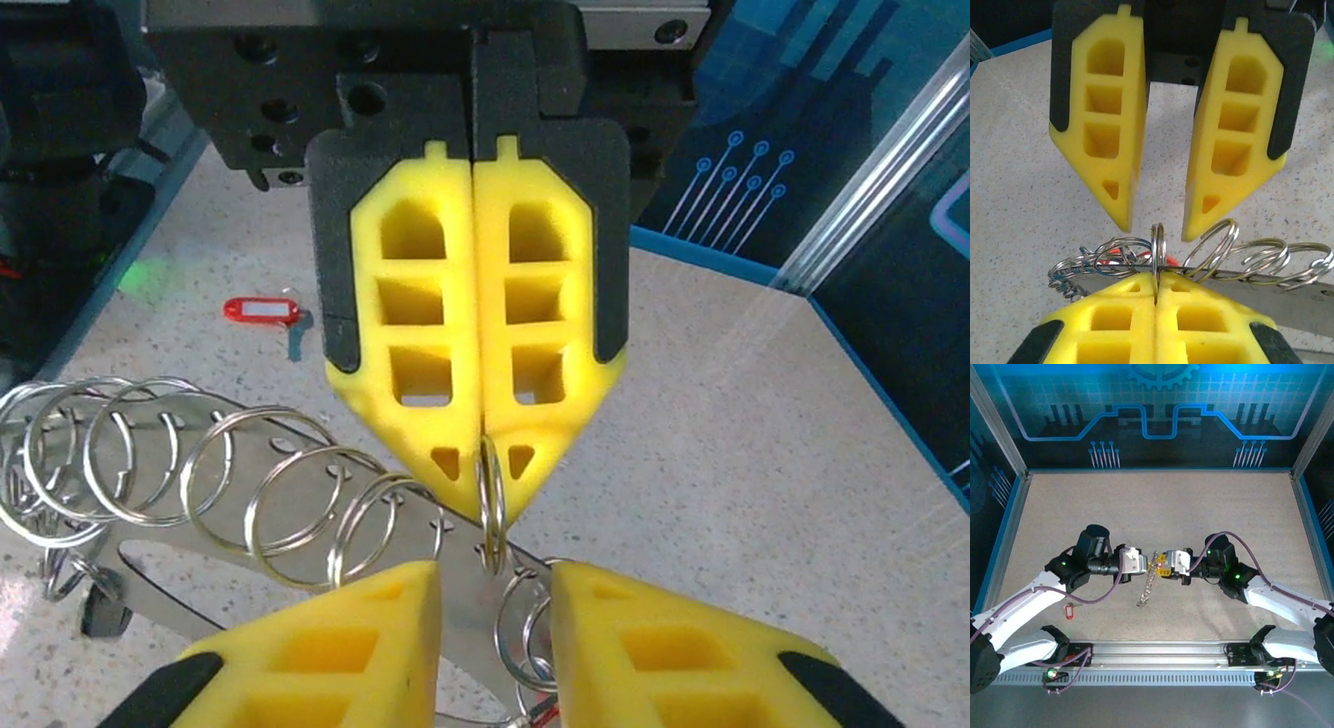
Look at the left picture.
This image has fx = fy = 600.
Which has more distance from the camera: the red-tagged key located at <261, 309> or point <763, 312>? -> Point <763, 312>.
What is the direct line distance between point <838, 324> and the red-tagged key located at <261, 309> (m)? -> 0.698 m.
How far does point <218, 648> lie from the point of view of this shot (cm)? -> 6.5 cm.
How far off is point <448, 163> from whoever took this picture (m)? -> 0.094 m.
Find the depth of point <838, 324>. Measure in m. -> 0.753 m.
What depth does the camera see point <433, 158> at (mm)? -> 94 mm.
